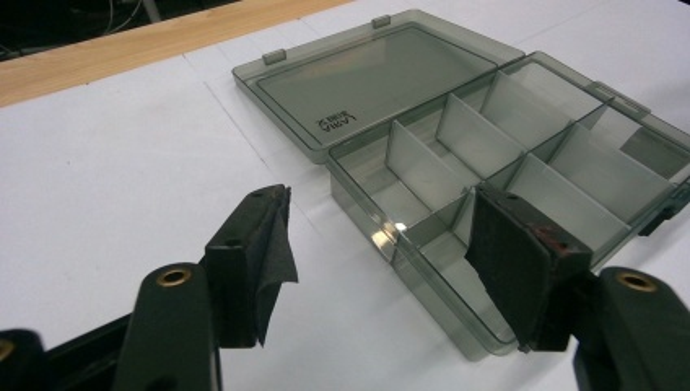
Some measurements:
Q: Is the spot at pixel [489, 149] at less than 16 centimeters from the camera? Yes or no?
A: No
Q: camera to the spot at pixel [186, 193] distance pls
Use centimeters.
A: 22.7
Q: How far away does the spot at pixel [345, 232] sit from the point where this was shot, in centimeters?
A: 21.6
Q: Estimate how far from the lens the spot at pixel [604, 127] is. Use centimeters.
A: 25.2
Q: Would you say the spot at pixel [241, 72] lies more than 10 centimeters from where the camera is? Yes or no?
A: Yes
